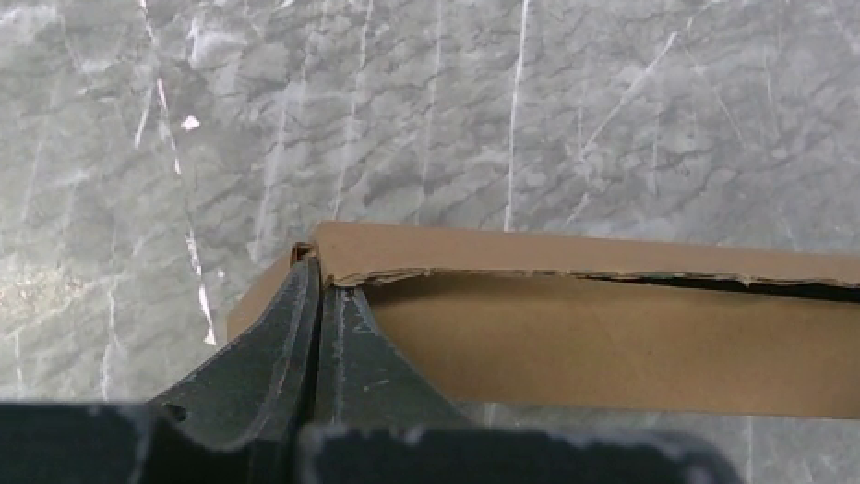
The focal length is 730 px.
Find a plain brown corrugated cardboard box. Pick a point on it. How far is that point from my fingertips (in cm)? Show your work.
Where the fingertips would meet: at (328, 284), depth ≈ 14.9 cm
Plain brown corrugated cardboard box: at (510, 318), depth ≈ 16.6 cm
Ahead = object depth − fingertip depth = 16.6 − 14.9 = 1.7 cm
Right of the fingertips ≈ 4.1 cm
Down from the fingertips ≈ 1.0 cm
Total distance = √(ahead² + right² + down²) = √(1.7² + 4.1² + 1.0²) = 4.5 cm
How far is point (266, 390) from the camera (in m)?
0.085
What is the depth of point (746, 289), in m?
0.200
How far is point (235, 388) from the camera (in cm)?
8.5
